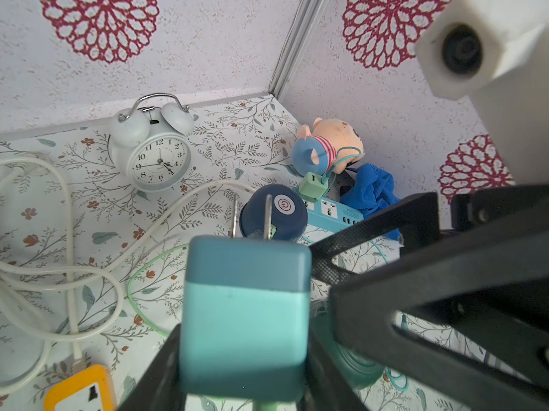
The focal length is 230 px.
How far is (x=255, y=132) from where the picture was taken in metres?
0.541

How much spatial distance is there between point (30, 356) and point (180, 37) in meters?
0.500

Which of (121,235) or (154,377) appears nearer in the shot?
(154,377)

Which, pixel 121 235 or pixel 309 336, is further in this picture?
pixel 121 235

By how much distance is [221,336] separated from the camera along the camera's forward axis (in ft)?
0.230

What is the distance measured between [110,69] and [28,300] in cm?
35.6

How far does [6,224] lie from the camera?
25.2 cm

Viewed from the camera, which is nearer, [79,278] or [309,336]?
[309,336]

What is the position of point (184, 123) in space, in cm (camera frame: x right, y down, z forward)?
(-11.8, -10.0, 28.5)

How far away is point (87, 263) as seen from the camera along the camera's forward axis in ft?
0.886

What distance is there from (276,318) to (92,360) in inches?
10.94

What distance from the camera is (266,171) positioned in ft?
1.593

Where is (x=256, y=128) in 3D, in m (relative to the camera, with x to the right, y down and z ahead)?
(-0.048, -0.172, 0.548)

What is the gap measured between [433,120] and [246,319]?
23.10 inches

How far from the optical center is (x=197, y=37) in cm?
44.1

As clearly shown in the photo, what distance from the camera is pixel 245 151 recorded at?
49.3cm

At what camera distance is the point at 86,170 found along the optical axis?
0.331 metres
